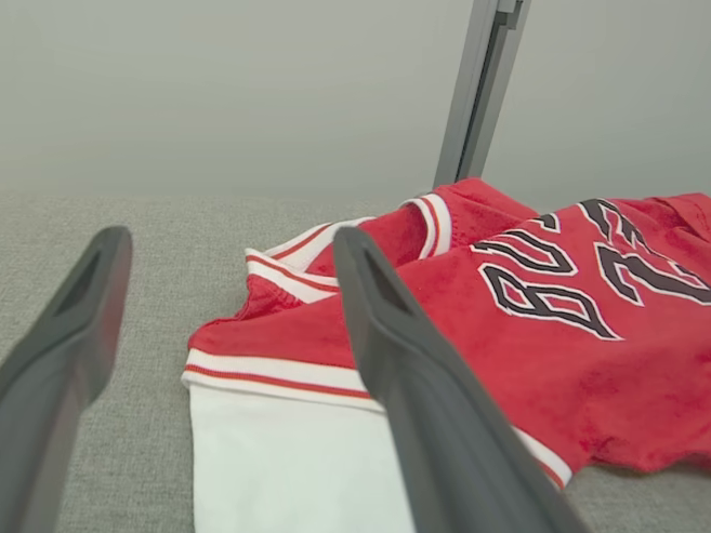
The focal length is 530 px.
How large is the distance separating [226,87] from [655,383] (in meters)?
0.56

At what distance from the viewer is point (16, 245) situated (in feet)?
1.07

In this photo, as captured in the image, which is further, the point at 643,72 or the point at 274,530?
the point at 643,72

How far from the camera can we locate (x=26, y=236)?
34.0 centimetres

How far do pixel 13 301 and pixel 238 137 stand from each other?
1.511ft

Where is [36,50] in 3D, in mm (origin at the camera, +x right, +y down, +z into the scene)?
(-400, -272, 585)

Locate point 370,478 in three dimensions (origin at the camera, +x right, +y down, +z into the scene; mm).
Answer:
(4, 81, 218)

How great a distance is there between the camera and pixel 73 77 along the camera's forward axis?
61.3 cm

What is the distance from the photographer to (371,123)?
0.71 m

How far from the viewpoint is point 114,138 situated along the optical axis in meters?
0.67

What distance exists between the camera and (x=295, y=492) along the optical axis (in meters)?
0.21

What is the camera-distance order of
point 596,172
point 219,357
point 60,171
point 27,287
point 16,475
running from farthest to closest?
point 596,172 > point 60,171 > point 27,287 > point 219,357 > point 16,475

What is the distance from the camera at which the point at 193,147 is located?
0.69 meters

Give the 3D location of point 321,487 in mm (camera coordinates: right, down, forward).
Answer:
(-14, 84, 212)

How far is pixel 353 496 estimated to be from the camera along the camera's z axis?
212 mm

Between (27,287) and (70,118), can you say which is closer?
(27,287)

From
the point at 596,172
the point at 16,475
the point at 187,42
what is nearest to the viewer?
the point at 16,475

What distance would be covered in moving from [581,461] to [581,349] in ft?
0.17

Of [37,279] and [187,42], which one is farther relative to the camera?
[187,42]

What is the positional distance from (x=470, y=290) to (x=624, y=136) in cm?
60.5

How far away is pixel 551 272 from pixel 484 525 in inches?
10.34

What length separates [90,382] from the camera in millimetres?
76

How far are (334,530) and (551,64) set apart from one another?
661 mm
